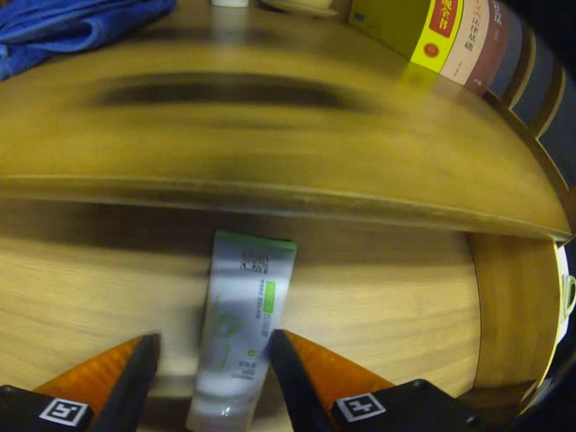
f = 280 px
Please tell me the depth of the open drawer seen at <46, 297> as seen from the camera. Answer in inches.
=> 4.6
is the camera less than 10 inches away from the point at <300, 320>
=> Yes
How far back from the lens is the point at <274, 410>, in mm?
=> 130
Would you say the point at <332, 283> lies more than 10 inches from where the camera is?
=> No
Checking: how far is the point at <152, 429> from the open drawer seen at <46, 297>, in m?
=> 0.121
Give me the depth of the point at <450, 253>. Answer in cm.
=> 19.6
